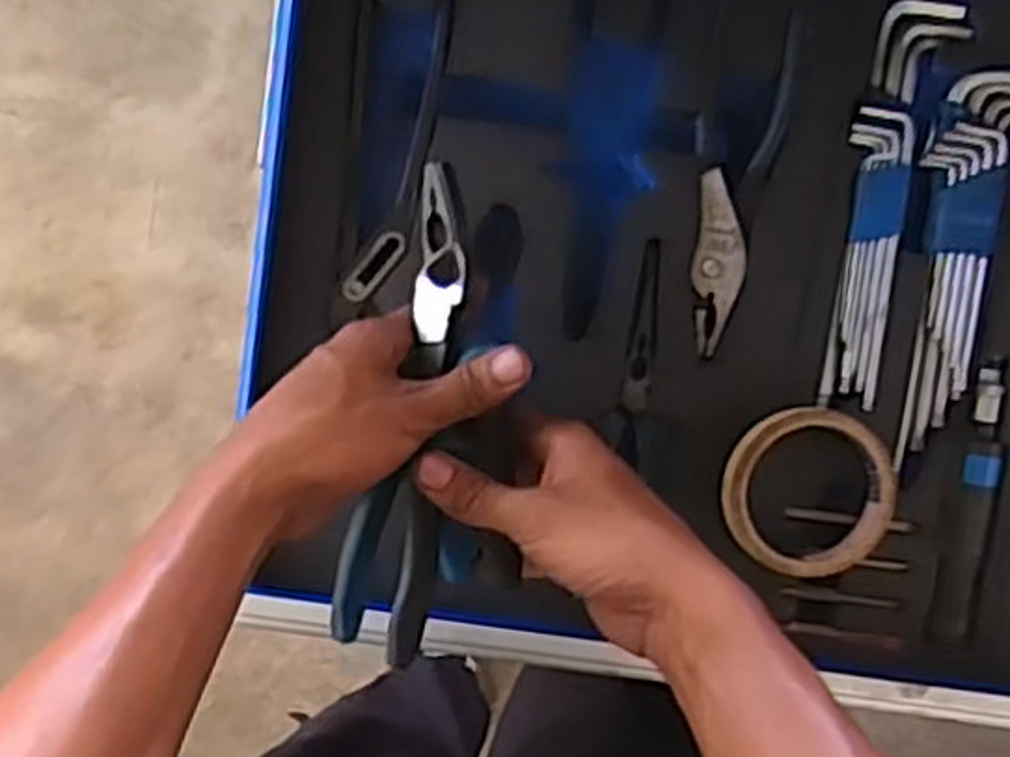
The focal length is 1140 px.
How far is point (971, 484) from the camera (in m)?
0.65
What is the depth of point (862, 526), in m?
0.63
